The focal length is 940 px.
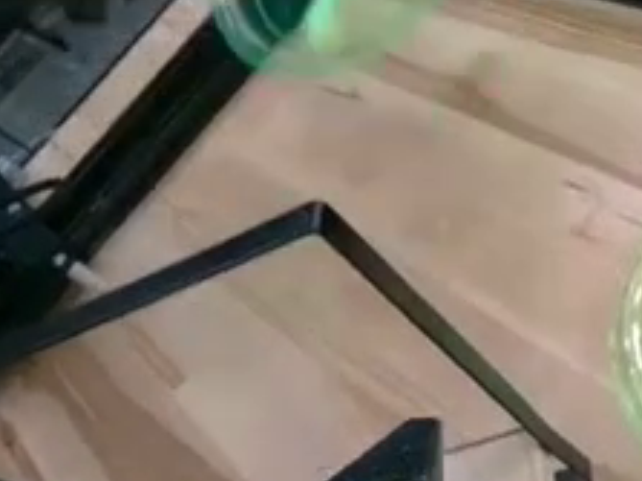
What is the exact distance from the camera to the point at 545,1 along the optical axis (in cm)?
54.1

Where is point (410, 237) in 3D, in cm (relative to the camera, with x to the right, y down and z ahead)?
(4.9, -0.1, 49.9)

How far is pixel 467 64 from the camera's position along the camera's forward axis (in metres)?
0.552

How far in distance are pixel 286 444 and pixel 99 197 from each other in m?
0.297

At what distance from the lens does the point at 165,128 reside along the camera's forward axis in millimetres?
697

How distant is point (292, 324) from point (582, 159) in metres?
0.180

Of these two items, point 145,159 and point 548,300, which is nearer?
point 548,300

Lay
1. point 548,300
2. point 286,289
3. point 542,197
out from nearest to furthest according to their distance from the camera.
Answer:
point 548,300 → point 542,197 → point 286,289

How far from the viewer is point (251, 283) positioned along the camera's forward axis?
56.1 centimetres

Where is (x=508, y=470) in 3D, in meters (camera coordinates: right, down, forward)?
(0.067, 0.082, 0.324)

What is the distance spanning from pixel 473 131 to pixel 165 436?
0.780 feet

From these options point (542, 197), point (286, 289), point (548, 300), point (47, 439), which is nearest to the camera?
point (548, 300)

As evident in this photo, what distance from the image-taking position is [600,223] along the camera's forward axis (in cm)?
42.4

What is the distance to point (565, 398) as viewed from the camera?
0.381 meters

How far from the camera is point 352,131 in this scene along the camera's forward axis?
1.919ft

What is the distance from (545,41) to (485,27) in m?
0.053

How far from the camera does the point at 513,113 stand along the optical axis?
1.656 feet

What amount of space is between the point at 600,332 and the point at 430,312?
0.143 metres

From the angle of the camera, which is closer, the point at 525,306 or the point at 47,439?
the point at 525,306

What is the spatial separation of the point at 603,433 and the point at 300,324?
198 mm

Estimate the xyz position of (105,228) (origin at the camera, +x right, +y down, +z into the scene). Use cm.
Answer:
(-14.5, -0.7, 69.0)

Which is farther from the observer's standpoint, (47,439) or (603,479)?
(47,439)

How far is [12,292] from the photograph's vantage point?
666 millimetres
